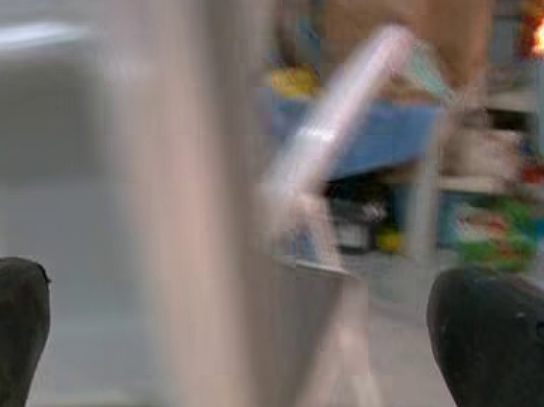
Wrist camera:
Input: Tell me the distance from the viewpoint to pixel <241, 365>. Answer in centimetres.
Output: 35.0
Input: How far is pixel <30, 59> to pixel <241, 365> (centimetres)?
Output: 20.1
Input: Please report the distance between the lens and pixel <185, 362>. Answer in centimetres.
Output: 35.7
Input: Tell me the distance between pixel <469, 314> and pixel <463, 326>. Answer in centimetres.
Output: 0.3
